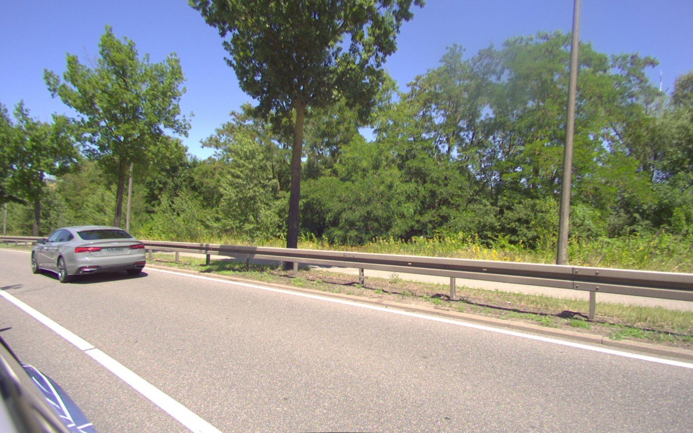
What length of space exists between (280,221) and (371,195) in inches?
326

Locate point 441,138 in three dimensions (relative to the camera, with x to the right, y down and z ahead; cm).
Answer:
(695, -519, 2492)

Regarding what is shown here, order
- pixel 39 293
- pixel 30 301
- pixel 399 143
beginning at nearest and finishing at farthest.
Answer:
1. pixel 30 301
2. pixel 39 293
3. pixel 399 143

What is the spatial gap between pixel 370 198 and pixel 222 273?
1059 centimetres

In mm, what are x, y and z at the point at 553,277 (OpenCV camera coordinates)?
(2880, 824, 4894)

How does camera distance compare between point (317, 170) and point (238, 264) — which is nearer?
point (238, 264)

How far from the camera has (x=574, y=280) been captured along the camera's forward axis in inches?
185

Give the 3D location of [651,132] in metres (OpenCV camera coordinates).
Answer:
(17.63, -4.59, 20.45)

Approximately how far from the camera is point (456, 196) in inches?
747

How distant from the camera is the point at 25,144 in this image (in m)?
23.0

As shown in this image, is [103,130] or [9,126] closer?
[103,130]

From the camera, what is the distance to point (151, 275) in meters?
9.18

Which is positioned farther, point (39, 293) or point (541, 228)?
point (541, 228)

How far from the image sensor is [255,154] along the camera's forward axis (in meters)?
22.6

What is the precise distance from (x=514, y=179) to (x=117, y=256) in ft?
56.1

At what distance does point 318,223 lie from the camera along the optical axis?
29907 mm

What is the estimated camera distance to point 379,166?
816 inches

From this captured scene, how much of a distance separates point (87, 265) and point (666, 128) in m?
26.0

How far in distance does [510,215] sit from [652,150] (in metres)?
12.7

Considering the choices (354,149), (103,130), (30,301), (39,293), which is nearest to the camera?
(30,301)

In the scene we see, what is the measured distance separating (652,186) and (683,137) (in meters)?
5.22

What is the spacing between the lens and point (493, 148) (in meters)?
24.0

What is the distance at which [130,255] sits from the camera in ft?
27.5
